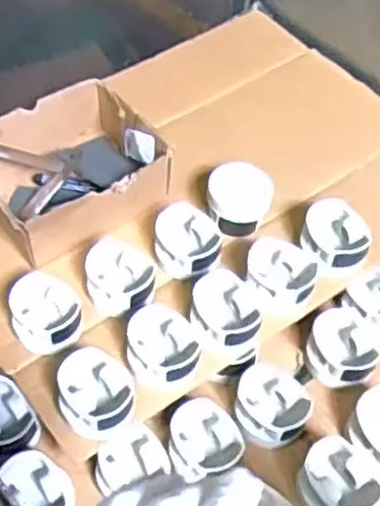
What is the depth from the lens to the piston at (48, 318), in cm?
77.6
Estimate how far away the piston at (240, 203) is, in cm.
85.2
